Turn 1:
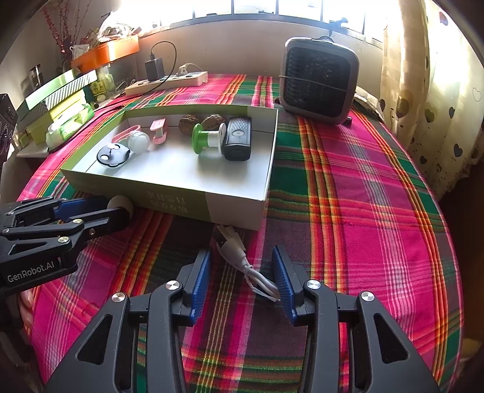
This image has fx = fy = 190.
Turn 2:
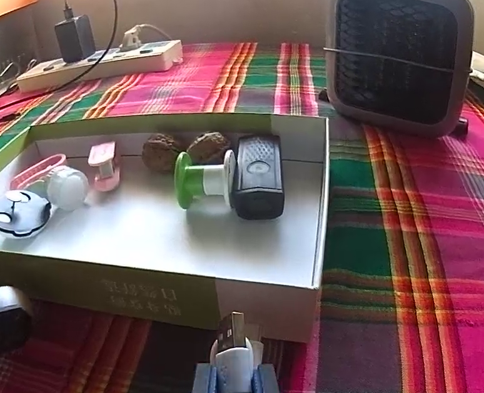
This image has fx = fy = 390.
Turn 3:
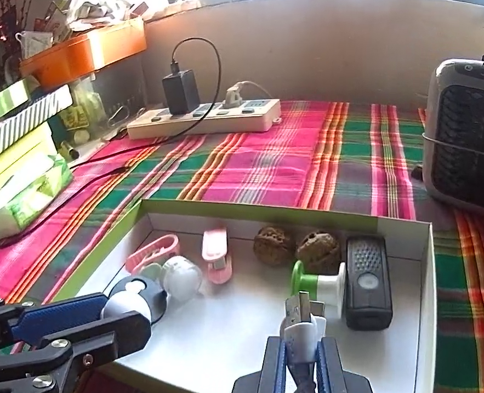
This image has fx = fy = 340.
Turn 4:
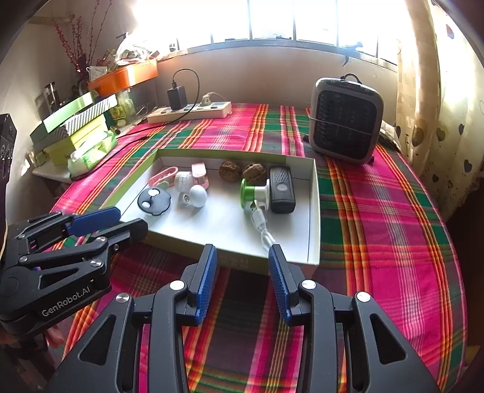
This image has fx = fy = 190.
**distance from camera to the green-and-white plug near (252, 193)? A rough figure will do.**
20 centimeters.

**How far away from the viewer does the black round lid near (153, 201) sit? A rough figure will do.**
21 centimeters.

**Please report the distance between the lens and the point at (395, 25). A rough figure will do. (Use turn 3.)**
48 centimeters.

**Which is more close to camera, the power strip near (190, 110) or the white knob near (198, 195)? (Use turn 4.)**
The white knob.

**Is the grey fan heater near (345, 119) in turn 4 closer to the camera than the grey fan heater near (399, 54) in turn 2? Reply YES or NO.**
YES.

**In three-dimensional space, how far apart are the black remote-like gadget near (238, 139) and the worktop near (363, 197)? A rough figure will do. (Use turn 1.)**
14 centimeters.

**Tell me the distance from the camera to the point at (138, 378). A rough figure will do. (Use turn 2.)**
14 centimeters.

